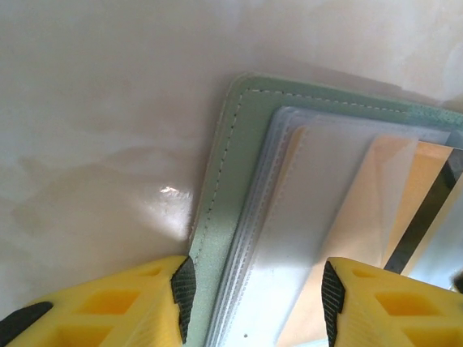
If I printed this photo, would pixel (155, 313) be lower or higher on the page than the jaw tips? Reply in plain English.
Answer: In the photo, pixel (155, 313) appears lower than the jaw tips.
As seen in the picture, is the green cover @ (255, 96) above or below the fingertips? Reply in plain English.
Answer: In the picture, the green cover @ (255, 96) is above the fingertips.
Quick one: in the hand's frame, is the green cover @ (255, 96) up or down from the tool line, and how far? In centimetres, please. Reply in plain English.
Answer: The up/down offset of the green cover @ (255, 96) from the tool axis, in the end effector's frame, is 5.1 centimetres up.
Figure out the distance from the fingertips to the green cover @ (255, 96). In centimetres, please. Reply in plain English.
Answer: The green cover @ (255, 96) sits 5.1 centimetres from the gripper's fingertips.
